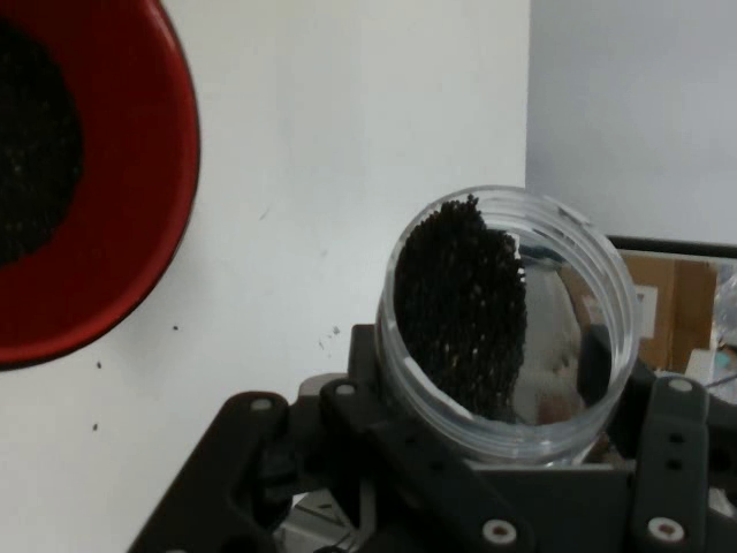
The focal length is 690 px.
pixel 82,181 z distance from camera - 29.4 cm
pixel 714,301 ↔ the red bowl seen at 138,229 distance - 119.0 cm
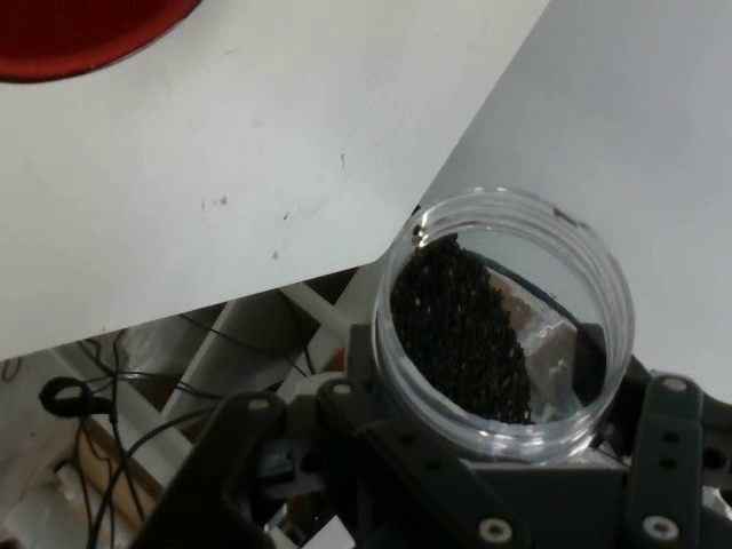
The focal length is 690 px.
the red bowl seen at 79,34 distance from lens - 22.9 cm
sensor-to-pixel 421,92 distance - 62.6 cm
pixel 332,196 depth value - 61.5 cm
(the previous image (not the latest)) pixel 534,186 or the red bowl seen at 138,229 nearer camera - The red bowl seen at 138,229
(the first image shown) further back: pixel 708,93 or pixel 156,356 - Pixel 708,93
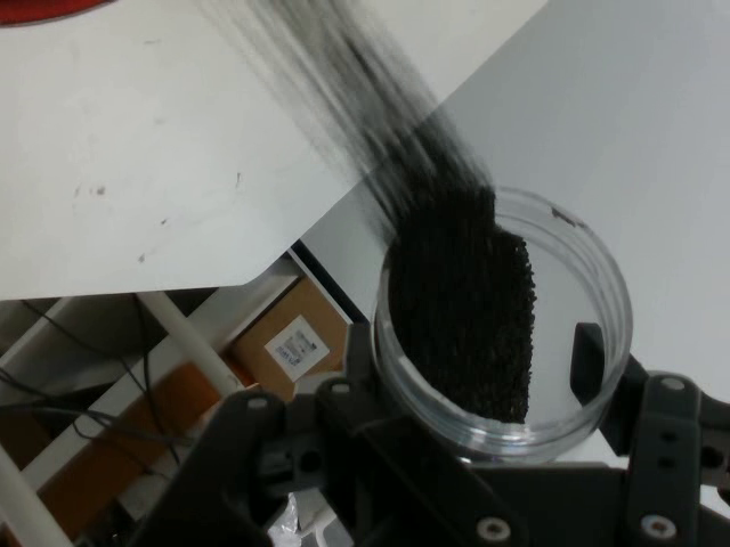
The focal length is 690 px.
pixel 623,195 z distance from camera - 101.5 cm
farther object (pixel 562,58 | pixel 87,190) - Pixel 562,58
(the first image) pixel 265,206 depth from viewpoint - 42.5 cm
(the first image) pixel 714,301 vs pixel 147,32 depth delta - 97.4 cm
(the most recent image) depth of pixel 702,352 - 100.6 cm
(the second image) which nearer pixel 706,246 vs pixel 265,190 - Pixel 265,190
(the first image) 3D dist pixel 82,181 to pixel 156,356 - 10.9 cm
